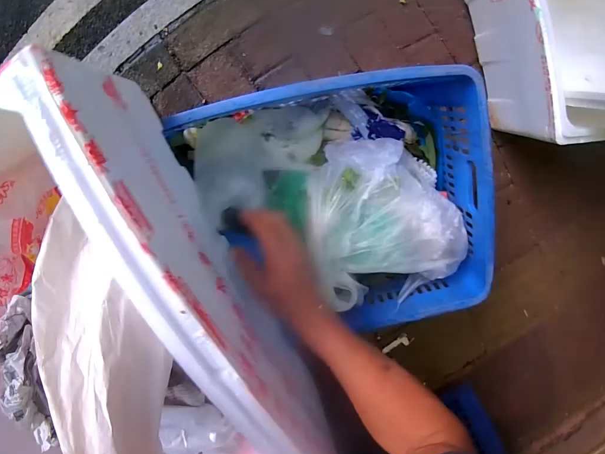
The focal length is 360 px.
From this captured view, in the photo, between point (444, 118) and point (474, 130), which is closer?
point (474, 130)

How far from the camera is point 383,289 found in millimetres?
669

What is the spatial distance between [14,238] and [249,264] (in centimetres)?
28.4

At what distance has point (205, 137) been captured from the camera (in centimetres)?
62.4

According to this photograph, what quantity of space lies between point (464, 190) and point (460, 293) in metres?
0.189

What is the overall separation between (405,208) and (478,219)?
0.440 ft

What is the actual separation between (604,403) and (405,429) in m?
1.614

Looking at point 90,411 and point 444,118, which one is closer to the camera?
point 90,411

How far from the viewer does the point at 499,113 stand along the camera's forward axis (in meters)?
0.769

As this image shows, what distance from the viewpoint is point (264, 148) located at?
69.8 cm

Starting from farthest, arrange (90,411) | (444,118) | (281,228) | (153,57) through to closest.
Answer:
(153,57) → (444,118) → (281,228) → (90,411)

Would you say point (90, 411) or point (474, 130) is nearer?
point (90, 411)

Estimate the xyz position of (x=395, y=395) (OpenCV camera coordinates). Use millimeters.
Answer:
(105, 186, 364)

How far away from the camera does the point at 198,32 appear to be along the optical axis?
761mm

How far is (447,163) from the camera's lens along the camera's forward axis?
2.202ft

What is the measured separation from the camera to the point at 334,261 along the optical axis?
0.578 meters

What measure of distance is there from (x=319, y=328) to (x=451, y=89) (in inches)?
19.08

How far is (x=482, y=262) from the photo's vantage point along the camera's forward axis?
0.586 meters

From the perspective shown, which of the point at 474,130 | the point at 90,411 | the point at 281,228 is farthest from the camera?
the point at 474,130

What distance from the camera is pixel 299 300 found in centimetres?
39.5

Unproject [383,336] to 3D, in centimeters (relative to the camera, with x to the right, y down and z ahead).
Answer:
(24.2, 32.5, 103.0)

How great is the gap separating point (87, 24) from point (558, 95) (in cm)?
118.7

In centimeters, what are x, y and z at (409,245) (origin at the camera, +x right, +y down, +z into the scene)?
(17.9, 2.8, 59.1)
